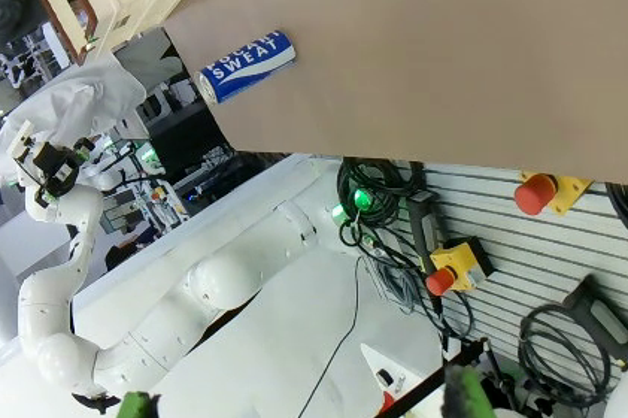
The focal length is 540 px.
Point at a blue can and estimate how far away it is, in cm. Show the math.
Location: (252, 63)
Endpoints: (237, 51), (254, 83)
Size in pixels = √((254 − 237)² + (83 − 51)²) = 36 px
Actual size ≈ 4.9 cm
Depth = focal length × actual size ÷ size in pixels = 540 × 4.9 ÷ 36 = 73.5 cm
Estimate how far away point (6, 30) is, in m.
1.49
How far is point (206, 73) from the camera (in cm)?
68.4
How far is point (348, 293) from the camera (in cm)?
222.1
